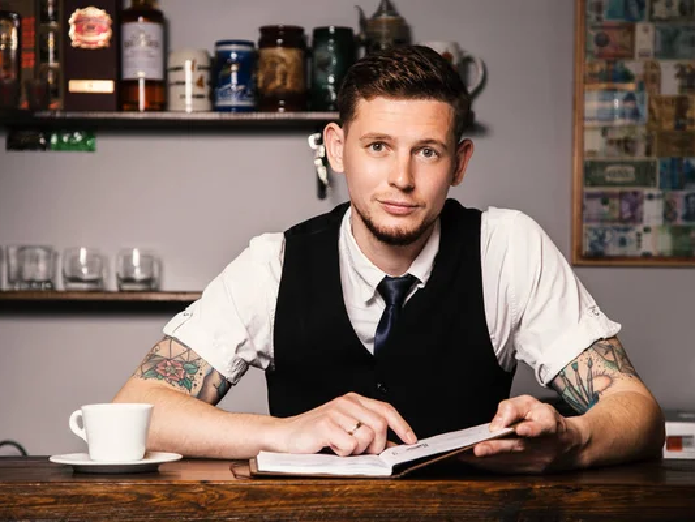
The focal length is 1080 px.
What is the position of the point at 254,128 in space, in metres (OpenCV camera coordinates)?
(-0.27, -0.38, 3.11)

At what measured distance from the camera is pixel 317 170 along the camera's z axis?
10.0ft

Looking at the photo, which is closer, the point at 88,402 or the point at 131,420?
the point at 131,420

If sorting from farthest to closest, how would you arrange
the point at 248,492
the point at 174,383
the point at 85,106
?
1. the point at 85,106
2. the point at 174,383
3. the point at 248,492

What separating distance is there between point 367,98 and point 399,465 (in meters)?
0.74

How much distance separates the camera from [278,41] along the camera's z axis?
2.94 metres

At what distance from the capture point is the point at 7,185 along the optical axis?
10.2 feet

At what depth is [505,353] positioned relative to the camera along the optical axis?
196 centimetres

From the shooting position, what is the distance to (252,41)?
10.2 ft

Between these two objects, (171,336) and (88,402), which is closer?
(171,336)

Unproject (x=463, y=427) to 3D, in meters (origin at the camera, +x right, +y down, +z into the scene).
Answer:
(0.21, 0.30, 1.92)

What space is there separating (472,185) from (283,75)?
0.64 metres

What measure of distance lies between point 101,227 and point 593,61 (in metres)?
1.50

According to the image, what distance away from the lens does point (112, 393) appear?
3090mm

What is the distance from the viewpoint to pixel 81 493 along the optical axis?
45.9 inches

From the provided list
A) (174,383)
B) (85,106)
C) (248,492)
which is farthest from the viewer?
(85,106)

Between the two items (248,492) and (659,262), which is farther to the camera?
(659,262)

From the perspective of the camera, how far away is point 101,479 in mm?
1228

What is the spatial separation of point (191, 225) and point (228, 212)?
116 mm

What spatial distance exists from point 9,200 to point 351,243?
4.98 ft

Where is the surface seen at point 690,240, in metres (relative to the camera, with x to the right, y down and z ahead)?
(1.00, -0.06, 3.15)

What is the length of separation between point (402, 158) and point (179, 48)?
1.53 m

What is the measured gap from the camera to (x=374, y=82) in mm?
1767
